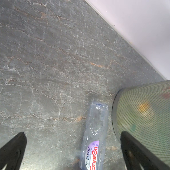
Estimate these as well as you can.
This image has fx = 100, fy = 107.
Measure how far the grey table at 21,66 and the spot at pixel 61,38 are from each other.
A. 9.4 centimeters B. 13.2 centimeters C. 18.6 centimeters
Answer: B.
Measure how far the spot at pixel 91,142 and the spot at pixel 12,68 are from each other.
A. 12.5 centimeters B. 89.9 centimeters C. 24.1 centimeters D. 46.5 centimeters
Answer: C.
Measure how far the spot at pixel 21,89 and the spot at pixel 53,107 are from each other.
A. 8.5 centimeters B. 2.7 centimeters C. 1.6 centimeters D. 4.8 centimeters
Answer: A.
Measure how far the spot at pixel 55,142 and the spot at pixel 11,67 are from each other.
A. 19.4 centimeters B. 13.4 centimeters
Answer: A.
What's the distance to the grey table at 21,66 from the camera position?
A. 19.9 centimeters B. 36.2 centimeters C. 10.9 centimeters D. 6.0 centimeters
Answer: A.
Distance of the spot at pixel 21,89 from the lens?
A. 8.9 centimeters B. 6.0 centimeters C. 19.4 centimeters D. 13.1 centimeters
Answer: C.
